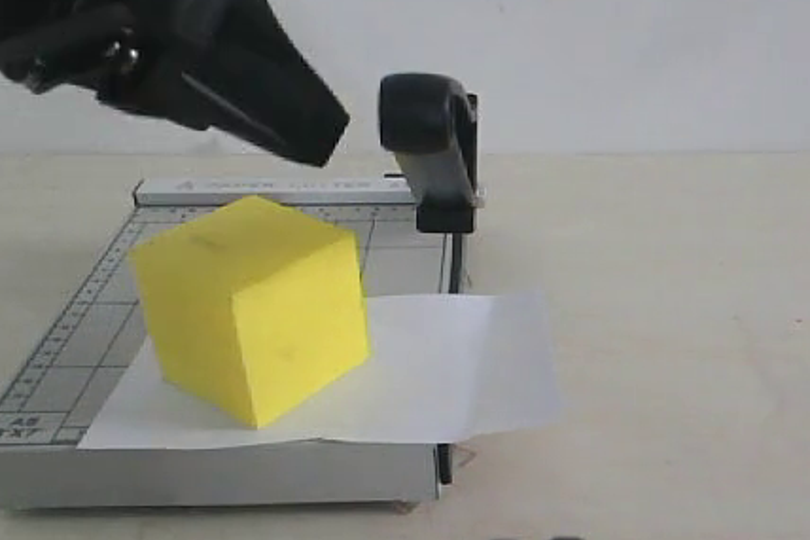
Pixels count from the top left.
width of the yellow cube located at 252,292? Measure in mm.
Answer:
Approximately 90 mm.
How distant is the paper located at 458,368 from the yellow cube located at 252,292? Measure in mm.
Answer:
Straight line: 96 mm.
